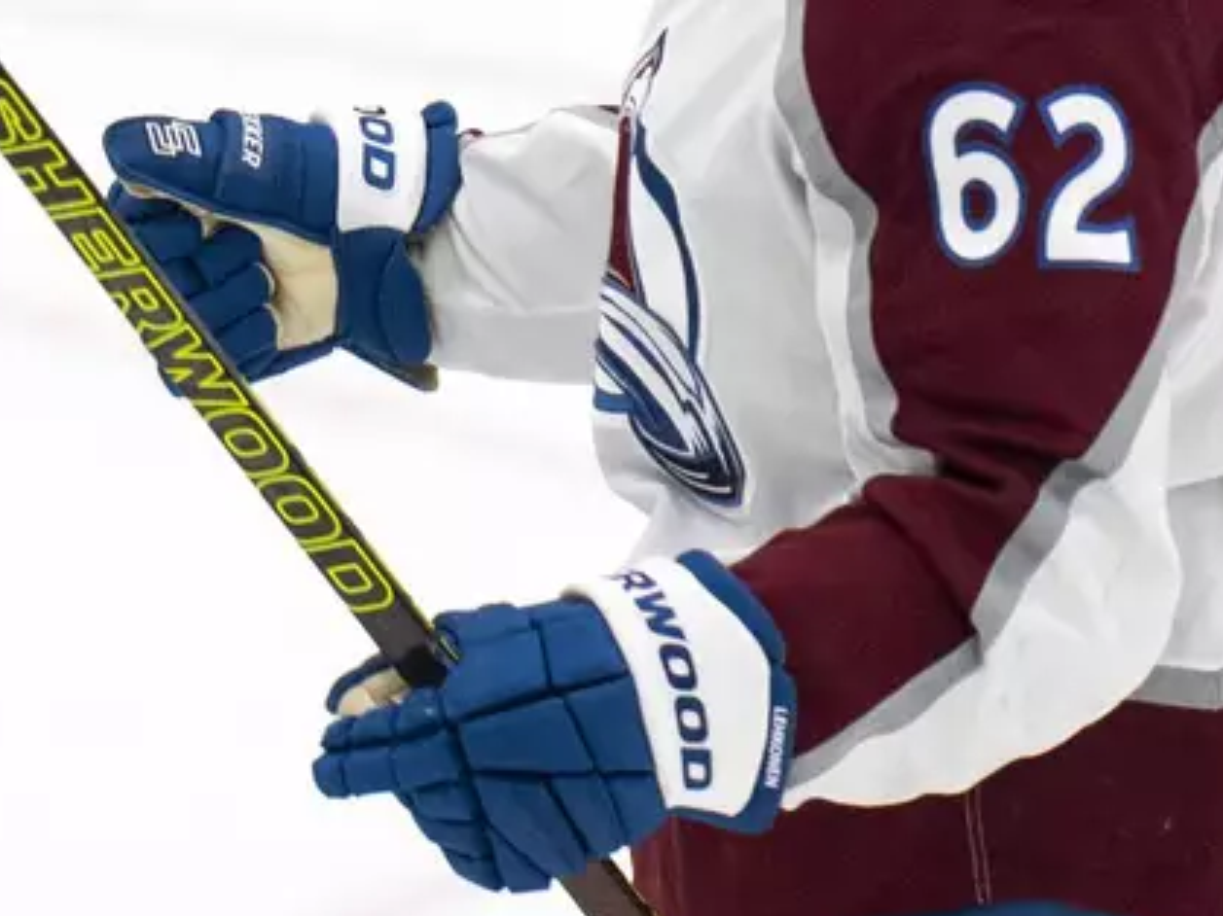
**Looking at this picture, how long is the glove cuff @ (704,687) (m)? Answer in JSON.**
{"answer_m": 0.16}

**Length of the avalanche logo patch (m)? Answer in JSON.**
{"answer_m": 0.28}

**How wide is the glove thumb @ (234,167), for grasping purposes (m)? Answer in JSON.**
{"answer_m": 0.07}

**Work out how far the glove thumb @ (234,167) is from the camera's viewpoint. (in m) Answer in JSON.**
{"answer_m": 3.08}

